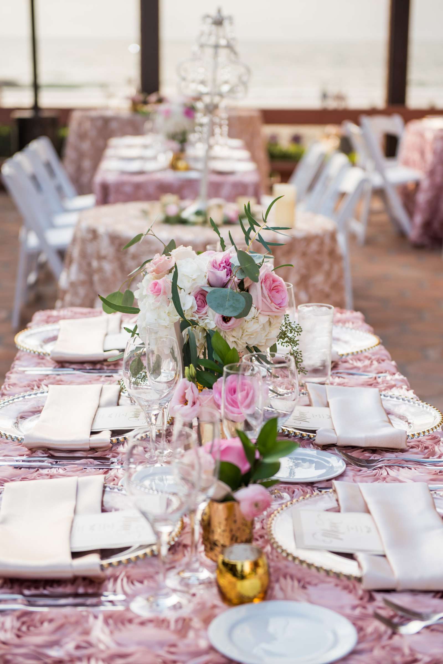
The physical width of the folded ivory napkin @ (355, 417) comes out to 0.10 metres.
The camera sees the menu card @ (337, 531) at a depth of 1.57 metres.
Side to side, the width of the glass of ice water @ (316, 340) is about 0.06 metres.
